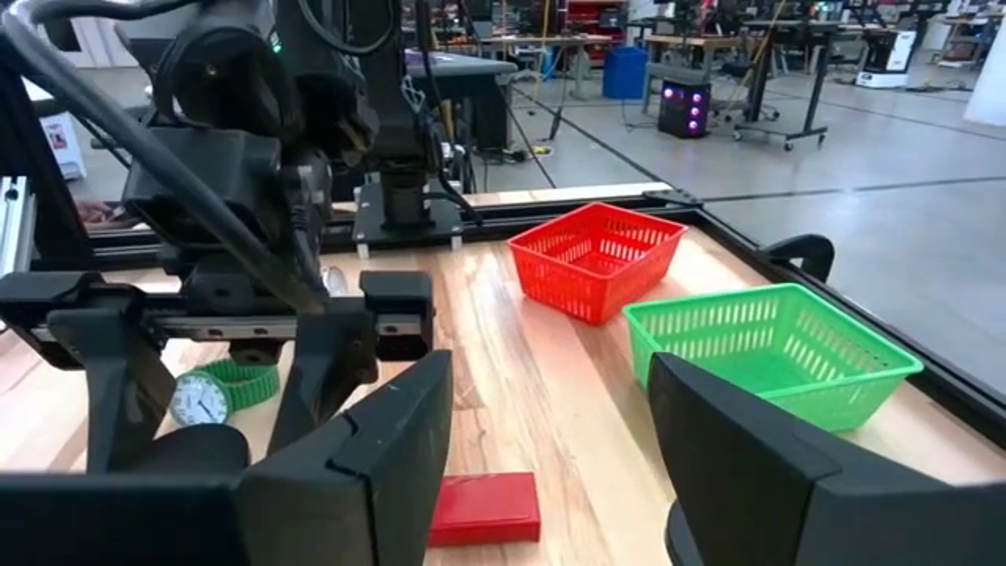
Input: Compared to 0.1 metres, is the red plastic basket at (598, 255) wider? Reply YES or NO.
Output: YES
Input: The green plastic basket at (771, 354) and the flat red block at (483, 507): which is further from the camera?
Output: The green plastic basket
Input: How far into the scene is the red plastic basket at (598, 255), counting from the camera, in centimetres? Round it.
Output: 57 centimetres
